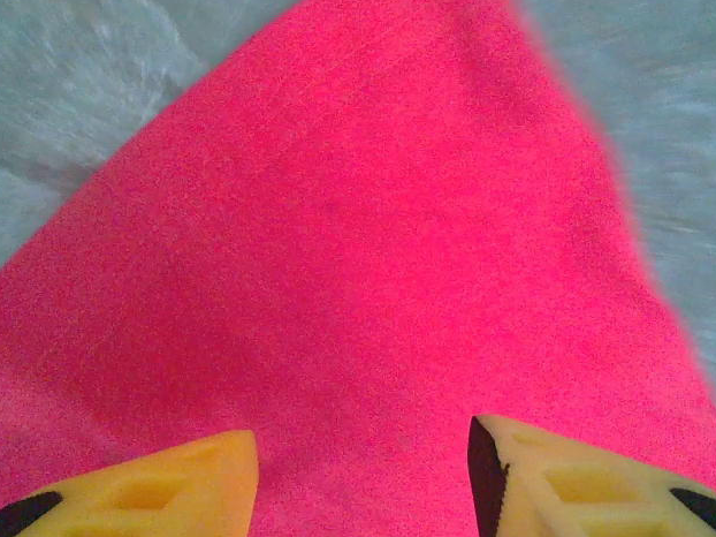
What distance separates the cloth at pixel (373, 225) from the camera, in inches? 4.7 inches
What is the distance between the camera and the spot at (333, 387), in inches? 4.8 inches
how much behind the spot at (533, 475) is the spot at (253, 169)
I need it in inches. 1.5 inches
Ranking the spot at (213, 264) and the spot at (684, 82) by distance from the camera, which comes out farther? the spot at (684, 82)
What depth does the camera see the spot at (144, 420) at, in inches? 4.1 inches
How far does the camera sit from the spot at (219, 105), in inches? 4.0 inches
